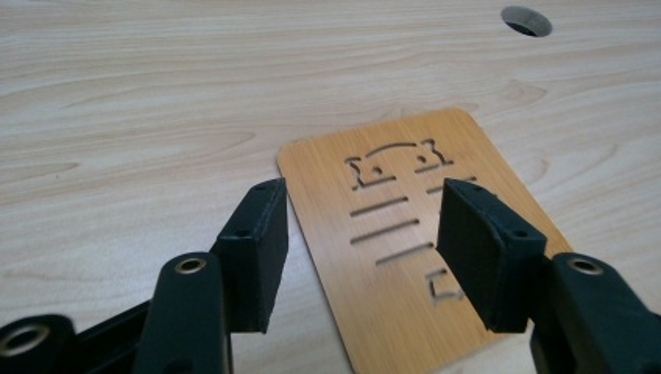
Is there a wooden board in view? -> yes
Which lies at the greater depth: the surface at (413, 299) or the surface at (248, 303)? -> the surface at (413, 299)
